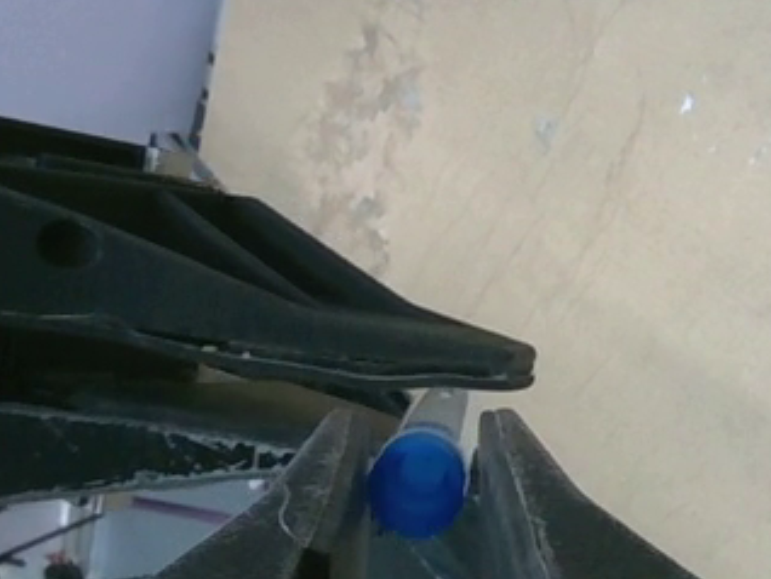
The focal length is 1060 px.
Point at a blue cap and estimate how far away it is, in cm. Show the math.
Pixel: (418, 468)
Edge pixels: (394, 532), (442, 436)
Span in pixels = √((442 − 394)² + (532 − 436)²) = 107 px
True span ≈ 1.3 cm
Distance from the camera = focal length × true span / span in pixels = 1060 × 1.3 / 107 = 12.9 cm
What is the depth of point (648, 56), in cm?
44.4
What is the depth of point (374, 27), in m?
0.601
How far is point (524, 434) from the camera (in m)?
0.129
